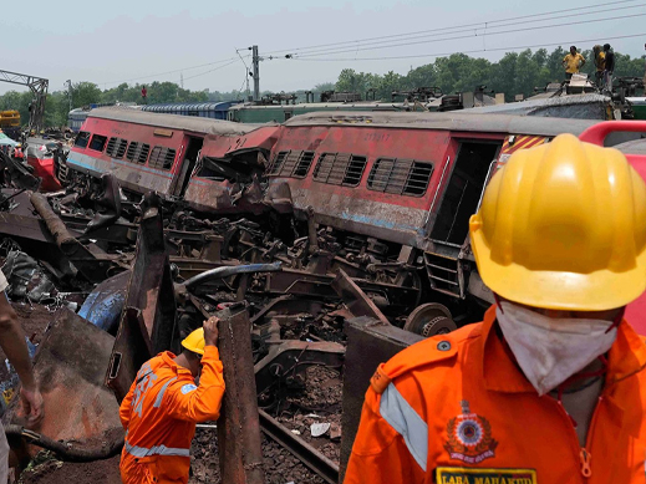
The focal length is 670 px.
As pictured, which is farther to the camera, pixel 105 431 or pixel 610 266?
pixel 105 431

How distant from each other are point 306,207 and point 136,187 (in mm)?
5723

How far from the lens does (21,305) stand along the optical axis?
23.1 ft

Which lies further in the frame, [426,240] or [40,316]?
[426,240]

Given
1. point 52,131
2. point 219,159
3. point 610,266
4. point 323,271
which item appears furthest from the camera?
point 52,131

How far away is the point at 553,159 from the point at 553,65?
8337cm

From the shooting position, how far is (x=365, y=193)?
9.26m

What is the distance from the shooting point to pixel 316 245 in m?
9.09

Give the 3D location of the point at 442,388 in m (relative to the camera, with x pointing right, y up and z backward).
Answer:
(0.23, -0.29, -1.34)

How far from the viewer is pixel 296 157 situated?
10903mm

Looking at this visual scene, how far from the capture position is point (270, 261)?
8612mm

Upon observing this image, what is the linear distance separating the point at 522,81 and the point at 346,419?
80.4m

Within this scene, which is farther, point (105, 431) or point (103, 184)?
point (103, 184)

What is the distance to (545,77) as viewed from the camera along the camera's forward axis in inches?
2809

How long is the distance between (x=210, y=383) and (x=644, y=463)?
208 cm

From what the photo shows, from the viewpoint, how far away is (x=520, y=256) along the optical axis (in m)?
1.31

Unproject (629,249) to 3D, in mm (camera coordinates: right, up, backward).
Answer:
(552, -15, -1309)

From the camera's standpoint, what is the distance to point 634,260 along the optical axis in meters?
1.32

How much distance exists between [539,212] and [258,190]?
31.5ft

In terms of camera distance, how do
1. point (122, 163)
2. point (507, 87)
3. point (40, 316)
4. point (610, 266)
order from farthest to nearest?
point (507, 87), point (122, 163), point (40, 316), point (610, 266)

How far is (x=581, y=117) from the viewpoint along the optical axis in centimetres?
1185

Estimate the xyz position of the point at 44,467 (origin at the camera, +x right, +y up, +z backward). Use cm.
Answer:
(-201, -163, -460)

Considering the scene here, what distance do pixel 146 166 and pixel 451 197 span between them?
781 centimetres
